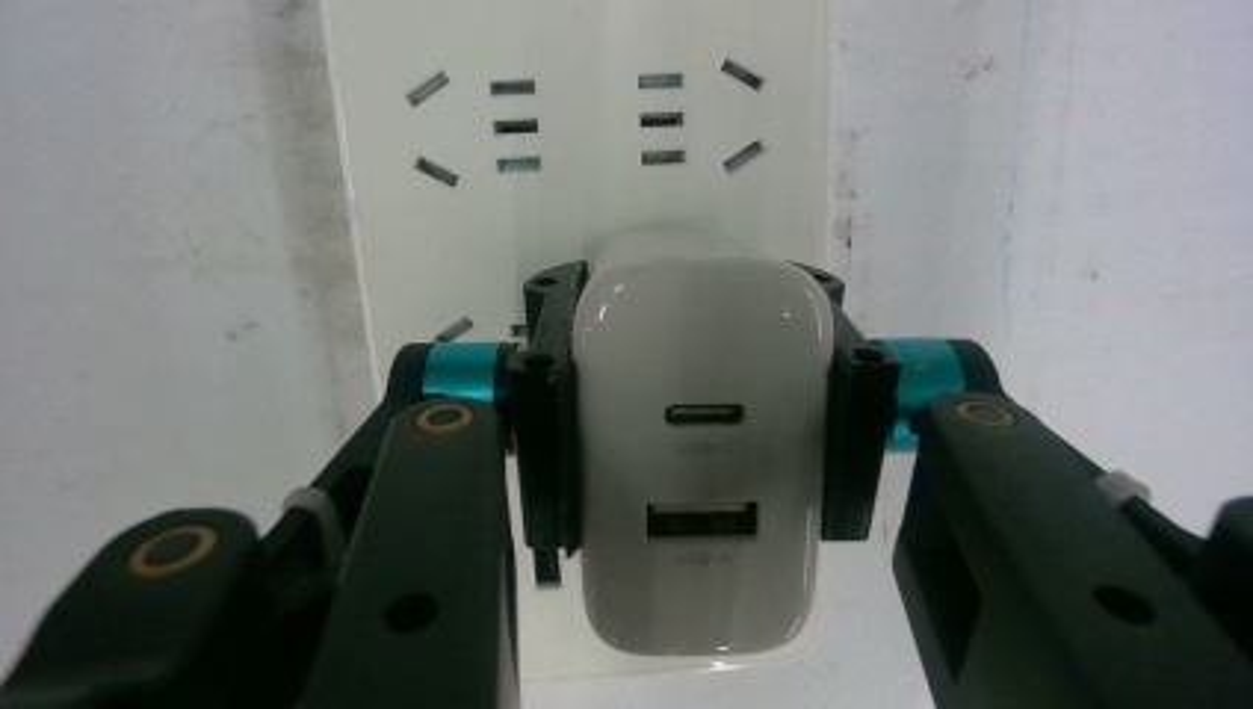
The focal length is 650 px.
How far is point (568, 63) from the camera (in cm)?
10.9
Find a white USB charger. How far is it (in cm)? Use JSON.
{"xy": [701, 444], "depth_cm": 8.7}
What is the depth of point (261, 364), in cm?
14.7
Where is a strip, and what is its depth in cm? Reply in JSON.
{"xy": [583, 134], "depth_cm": 11.2}
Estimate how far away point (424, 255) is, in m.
0.115
